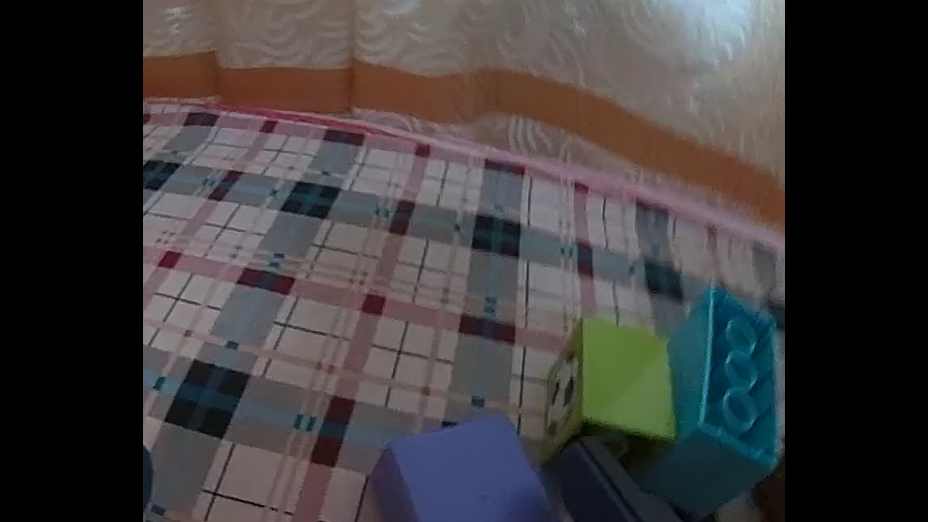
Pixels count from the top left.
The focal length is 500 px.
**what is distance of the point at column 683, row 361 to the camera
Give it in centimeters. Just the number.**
14.9

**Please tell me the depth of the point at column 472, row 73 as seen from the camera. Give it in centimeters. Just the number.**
26.9

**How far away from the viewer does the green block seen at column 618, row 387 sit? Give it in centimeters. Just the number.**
13.4

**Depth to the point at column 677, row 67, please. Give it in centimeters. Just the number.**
24.7

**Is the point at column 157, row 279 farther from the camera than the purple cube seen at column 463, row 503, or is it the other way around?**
point at column 157, row 279

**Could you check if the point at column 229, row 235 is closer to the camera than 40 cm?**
yes

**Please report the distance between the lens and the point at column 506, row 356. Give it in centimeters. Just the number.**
17.3

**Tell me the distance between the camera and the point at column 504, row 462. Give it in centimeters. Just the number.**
12.2

